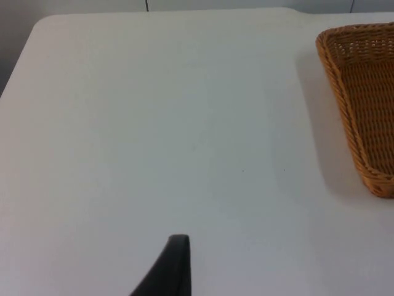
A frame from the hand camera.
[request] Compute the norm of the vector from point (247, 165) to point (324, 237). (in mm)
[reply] roughly 130 millimetres
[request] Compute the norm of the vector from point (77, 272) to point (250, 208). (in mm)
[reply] roughly 207 millimetres
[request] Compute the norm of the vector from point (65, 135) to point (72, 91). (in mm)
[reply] roughly 99 millimetres
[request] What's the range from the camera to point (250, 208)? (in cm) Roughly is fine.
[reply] roughly 45 centimetres
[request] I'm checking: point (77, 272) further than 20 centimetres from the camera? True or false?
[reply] true
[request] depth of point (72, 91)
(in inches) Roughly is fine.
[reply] roughly 24 inches
